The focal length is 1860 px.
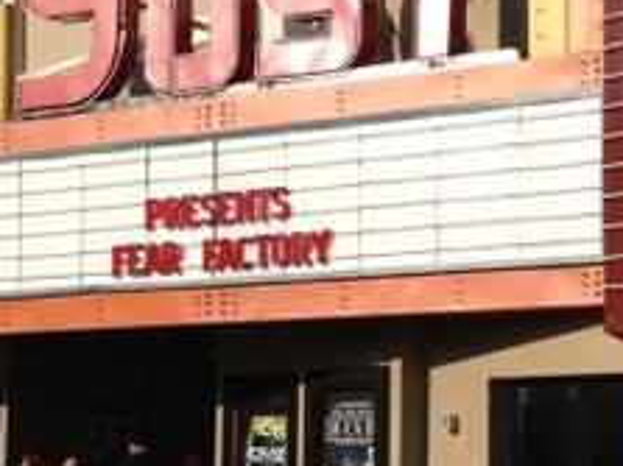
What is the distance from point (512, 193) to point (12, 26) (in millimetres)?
5990

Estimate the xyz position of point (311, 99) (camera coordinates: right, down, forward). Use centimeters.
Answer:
(0, -98, 1367)

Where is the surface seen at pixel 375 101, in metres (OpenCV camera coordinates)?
(0.46, -0.93, 13.22)

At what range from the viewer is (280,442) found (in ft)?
49.7

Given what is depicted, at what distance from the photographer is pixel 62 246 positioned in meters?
15.4

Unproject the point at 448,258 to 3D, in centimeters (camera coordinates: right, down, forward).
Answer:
(94, 17, 1272)

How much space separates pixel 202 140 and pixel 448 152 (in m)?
2.37

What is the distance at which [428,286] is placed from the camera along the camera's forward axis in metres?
12.8

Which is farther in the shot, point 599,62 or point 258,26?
point 258,26

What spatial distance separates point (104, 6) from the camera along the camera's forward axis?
50.1 feet

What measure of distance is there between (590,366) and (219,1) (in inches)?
164

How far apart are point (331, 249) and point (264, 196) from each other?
2.61 feet

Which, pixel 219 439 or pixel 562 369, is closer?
pixel 562 369

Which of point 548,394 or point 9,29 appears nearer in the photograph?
point 548,394

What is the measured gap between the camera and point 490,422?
522 inches

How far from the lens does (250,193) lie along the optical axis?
46.0 ft

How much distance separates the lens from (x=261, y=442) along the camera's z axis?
15393 mm

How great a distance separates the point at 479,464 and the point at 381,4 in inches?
146

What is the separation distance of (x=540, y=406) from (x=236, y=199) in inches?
112

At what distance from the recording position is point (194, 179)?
47.4 feet

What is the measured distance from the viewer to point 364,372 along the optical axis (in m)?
14.2
